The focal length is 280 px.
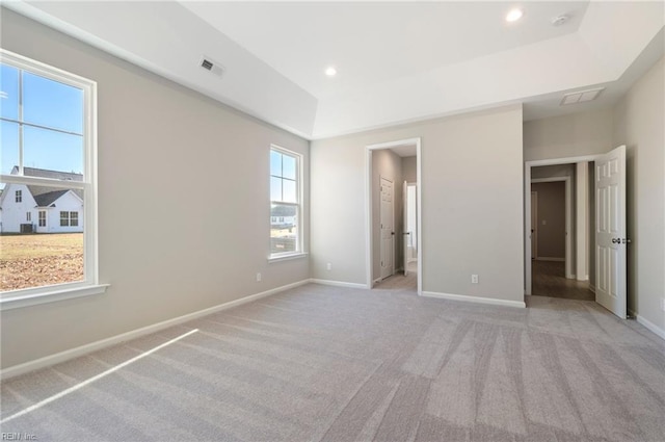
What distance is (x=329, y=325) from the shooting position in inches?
125

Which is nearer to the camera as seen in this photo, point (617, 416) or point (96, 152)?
point (617, 416)

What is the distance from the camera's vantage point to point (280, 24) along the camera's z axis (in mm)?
2721

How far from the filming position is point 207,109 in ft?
11.5

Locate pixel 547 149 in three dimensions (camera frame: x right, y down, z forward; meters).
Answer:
(3.35, -1.12, 4.41)

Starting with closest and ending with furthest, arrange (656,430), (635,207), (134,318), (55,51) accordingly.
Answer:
(656,430) < (55,51) < (134,318) < (635,207)

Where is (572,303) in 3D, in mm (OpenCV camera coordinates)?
(3367, 1154, 3971)

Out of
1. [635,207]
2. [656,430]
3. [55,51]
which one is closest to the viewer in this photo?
[656,430]

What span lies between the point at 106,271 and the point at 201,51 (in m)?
2.33

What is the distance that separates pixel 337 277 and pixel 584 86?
4.28 metres

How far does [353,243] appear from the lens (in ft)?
16.4

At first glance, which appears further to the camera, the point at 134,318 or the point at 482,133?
the point at 482,133

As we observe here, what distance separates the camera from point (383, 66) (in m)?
3.49

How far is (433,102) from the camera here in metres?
3.98

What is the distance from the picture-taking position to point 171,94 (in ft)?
10.2

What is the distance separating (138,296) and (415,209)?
6.84m

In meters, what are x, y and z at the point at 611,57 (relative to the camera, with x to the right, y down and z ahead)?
(2.87, -1.68, 2.91)

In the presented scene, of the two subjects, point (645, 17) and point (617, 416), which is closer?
point (617, 416)

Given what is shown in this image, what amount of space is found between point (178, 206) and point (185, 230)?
11.3 inches

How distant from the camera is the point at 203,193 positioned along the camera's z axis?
3.46 metres

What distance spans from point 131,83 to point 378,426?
11.7 feet

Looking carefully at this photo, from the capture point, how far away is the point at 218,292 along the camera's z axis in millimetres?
3658

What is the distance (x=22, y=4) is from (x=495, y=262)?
17.5ft
